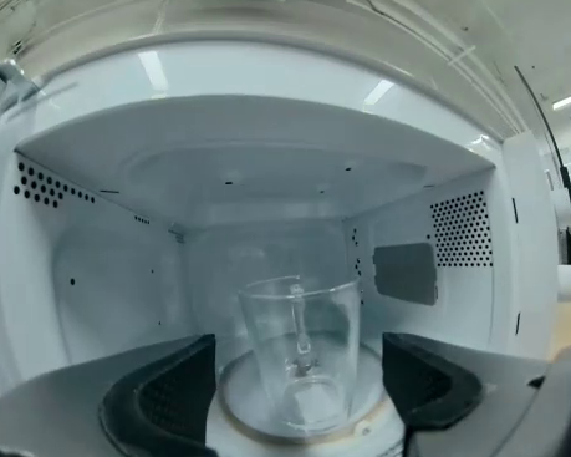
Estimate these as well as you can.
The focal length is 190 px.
Next: depth of point (156, 333) minus depth of point (454, 198). Answer in centimetres. Round it.
=> Approx. 3 centimetres
what is distance between point (156, 333) and point (460, 274)
Answer in centimetres. Round it.
=> Approx. 32 centimetres
How far off is point (143, 202) from whoever took this picture, in centimetres? Round it.
=> Approx. 13 centimetres
Which of these is closer to the viewer: point (424, 260) or point (200, 232)?
=> Point (424, 260)
